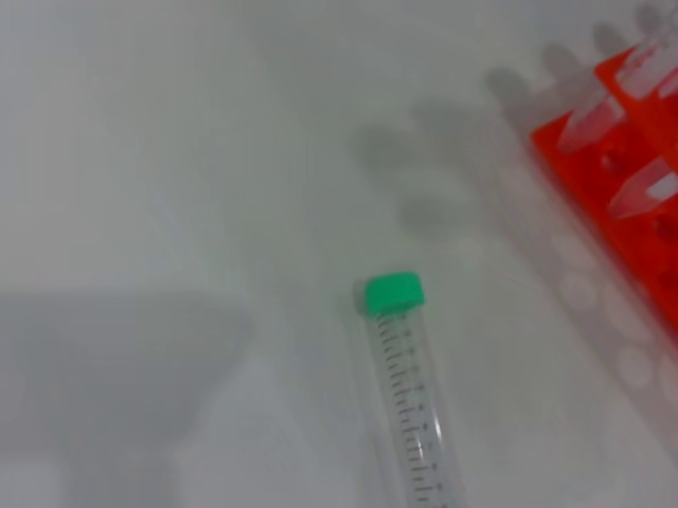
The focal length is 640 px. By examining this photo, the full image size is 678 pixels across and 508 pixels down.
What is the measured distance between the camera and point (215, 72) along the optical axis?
261 millimetres

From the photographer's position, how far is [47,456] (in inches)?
7.62

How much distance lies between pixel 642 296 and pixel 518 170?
0.075 metres

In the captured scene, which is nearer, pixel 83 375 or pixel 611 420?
pixel 83 375

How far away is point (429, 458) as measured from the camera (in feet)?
0.742

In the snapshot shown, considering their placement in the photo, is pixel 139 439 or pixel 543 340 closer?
pixel 139 439

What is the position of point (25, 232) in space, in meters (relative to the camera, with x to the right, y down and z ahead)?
(-0.101, -0.008, 0.216)

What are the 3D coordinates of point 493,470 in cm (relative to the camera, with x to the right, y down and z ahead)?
(5.7, 7.6, 23.1)

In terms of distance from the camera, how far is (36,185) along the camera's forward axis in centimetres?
22.3

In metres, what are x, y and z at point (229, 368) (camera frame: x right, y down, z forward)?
(-0.034, 0.038, 0.218)

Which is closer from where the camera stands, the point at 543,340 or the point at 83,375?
the point at 83,375

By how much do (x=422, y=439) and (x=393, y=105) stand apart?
0.463 feet

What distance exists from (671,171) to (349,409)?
14.5 cm

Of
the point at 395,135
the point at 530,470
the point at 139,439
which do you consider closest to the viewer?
the point at 139,439

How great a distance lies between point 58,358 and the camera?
20.4 centimetres

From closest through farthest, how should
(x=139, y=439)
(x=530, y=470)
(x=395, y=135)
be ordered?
(x=139, y=439), (x=530, y=470), (x=395, y=135)

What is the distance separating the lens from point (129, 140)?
23.9 cm

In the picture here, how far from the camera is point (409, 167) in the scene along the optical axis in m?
0.271

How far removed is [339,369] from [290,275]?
39mm

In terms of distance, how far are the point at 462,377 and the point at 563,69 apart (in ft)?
0.555

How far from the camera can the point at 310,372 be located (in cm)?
22.5

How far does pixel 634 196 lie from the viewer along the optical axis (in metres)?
0.256

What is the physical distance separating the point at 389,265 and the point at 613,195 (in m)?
0.103
